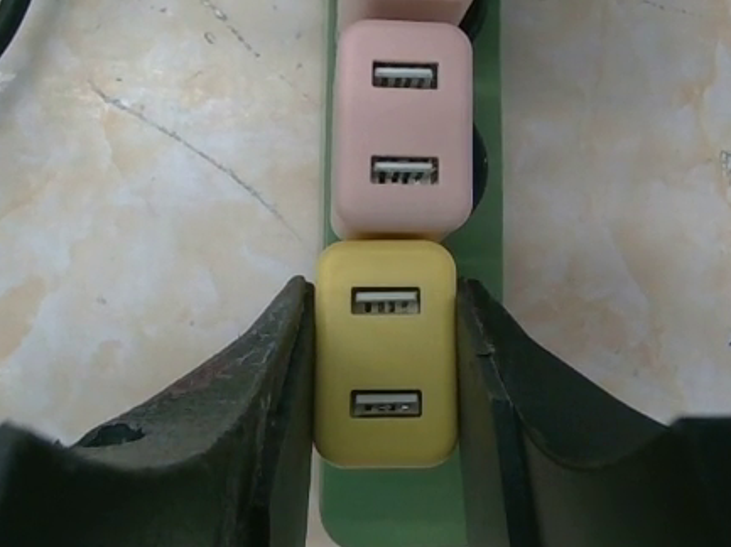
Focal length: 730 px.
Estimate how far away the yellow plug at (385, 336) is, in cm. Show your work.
Physical size ~ 3.9 cm
Edges: (385, 242), (385, 466)
Size in pixels = 466 - 242 = 224 px
Distance = focal length * physical size / size in pixels = 730 * 3.9 / 224 = 12.7 cm
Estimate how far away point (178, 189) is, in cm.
22.1
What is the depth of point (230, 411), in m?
0.081
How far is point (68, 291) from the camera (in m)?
0.218
